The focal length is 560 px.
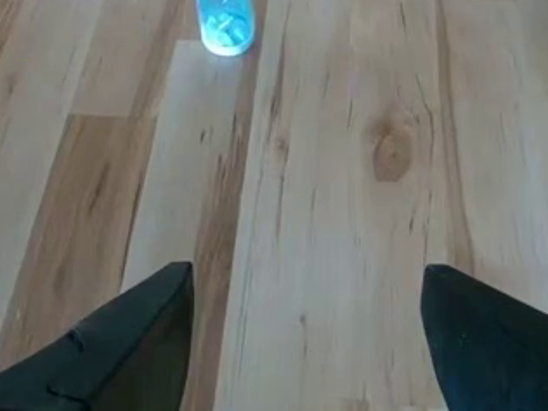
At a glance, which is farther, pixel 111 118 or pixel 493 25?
pixel 493 25

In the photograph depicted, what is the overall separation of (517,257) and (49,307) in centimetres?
18.8

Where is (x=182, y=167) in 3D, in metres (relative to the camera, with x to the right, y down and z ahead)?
(-0.040, -0.017, 0.248)

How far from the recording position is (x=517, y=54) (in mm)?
275

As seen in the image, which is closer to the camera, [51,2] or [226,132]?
[226,132]

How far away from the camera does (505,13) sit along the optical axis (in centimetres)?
28.8

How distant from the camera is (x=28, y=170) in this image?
24.8 centimetres

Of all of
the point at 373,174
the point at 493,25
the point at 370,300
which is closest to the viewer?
the point at 370,300

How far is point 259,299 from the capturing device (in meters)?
0.221

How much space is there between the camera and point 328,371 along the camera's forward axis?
0.685 ft

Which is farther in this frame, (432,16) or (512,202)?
(432,16)

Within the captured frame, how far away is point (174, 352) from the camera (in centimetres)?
8.8

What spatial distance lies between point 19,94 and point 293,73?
132 mm

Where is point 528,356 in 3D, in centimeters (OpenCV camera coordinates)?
(3.3, 1.9, 7.3)

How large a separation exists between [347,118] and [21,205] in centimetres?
14.9

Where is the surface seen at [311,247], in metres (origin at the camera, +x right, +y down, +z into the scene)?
(0.015, 0.017, 0.231)

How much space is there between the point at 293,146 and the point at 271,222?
39mm

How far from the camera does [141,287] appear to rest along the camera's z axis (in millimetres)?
91

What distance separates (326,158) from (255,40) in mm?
76

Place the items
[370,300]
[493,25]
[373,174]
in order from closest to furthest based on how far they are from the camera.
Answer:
[370,300] < [373,174] < [493,25]

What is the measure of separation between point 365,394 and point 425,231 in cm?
7.1

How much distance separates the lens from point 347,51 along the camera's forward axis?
27.7 centimetres

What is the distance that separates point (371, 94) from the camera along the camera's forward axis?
26.5 cm
